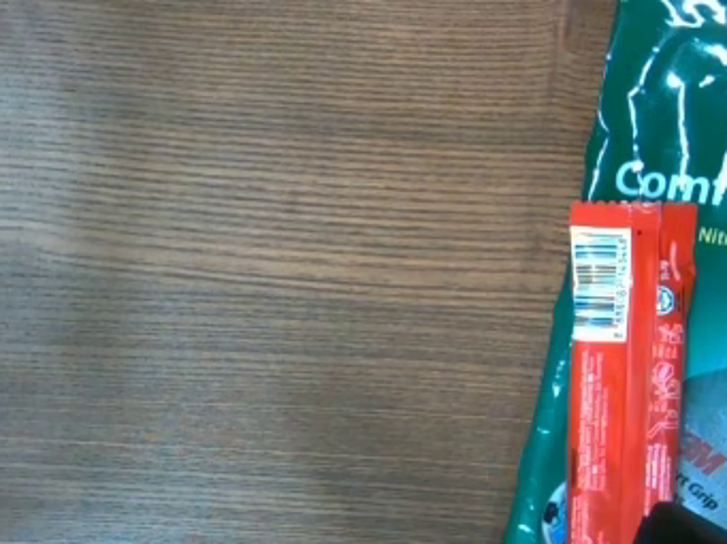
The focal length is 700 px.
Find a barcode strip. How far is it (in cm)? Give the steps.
Position in the image: (602, 246)
Opposite edges: (601, 229), (601, 340)
Size in pixels = 340 − 229 = 111 px
Physical size ≈ 3.1 cm
Depth = focal length × physical size / size in pixels = 700 × 3.1 / 111 = 19.5 cm
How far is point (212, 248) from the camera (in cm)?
22.2
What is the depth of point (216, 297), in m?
0.222
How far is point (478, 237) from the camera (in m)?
0.214
